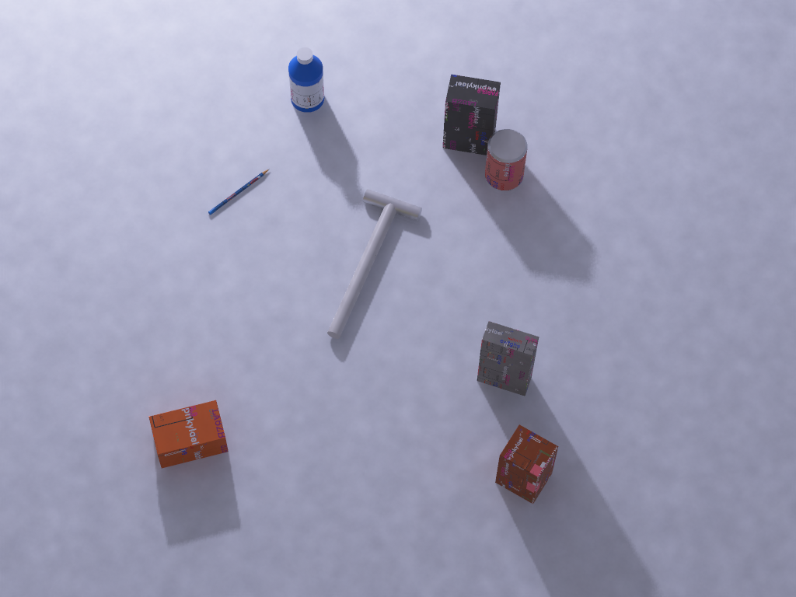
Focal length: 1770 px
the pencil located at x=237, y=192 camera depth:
11.0 feet
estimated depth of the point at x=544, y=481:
10.1 feet
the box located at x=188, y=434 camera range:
10.1 feet
